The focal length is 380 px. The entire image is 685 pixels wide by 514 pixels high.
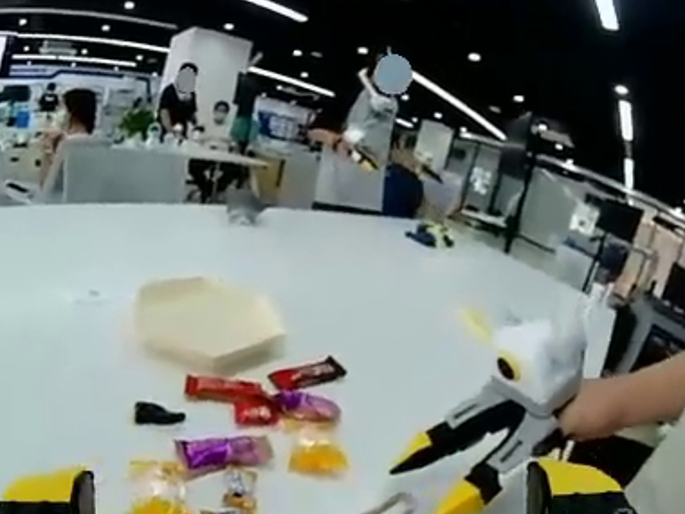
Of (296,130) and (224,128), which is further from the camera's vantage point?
(296,130)

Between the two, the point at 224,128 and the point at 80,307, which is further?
the point at 224,128

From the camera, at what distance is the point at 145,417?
0.297 meters

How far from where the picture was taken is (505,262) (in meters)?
1.633

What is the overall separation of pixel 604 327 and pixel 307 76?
221.98 inches

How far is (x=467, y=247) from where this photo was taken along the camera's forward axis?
1.691 metres

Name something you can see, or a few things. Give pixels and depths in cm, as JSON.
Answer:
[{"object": "snacks", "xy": [226, 388], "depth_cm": 36.8}]

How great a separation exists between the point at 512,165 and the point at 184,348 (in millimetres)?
2250

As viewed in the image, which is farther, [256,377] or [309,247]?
[309,247]

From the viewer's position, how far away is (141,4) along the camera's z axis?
3.867 m

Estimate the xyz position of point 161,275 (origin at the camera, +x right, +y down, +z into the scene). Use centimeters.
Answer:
(-31.2, 2.7, 60.9)

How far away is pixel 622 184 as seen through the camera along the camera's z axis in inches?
179.65

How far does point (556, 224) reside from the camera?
16.900 ft

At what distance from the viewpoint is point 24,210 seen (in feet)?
2.421

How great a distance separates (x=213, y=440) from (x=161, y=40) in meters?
6.629

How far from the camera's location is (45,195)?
4.624 ft

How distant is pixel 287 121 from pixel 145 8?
2850 millimetres

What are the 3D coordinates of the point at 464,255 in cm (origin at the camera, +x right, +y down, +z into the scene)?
(49.1, -1.4, 149.0)
